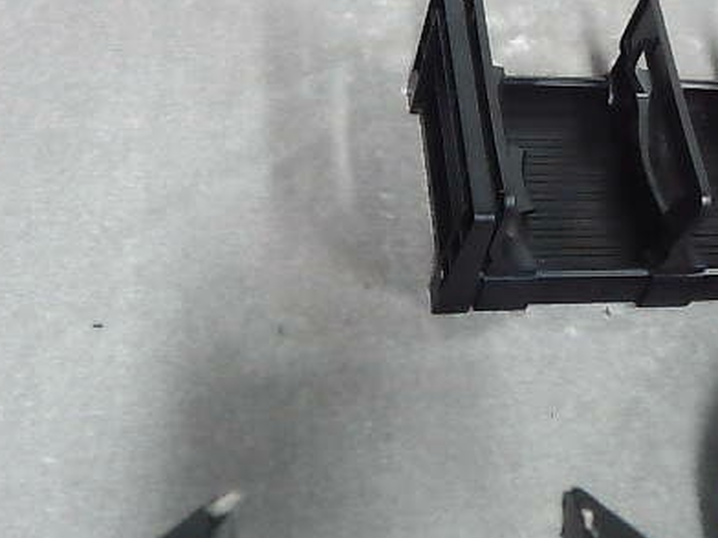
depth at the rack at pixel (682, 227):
329 mm
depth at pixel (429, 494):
324 mm
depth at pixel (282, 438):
329 mm
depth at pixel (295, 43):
422 mm
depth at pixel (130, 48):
409 mm
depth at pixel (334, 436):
331 mm
